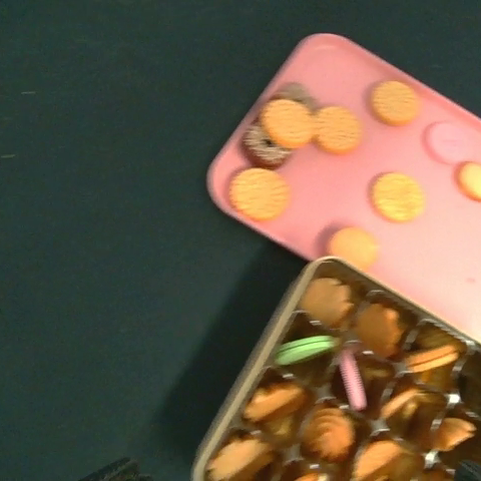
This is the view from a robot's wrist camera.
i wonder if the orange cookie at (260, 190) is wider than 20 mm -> yes
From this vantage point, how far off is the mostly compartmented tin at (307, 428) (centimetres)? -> 29.5 cm
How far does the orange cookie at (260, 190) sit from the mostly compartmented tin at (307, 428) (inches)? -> 7.4 in
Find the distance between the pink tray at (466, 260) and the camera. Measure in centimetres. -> 39.5 cm
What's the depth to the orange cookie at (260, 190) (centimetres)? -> 36.4 cm
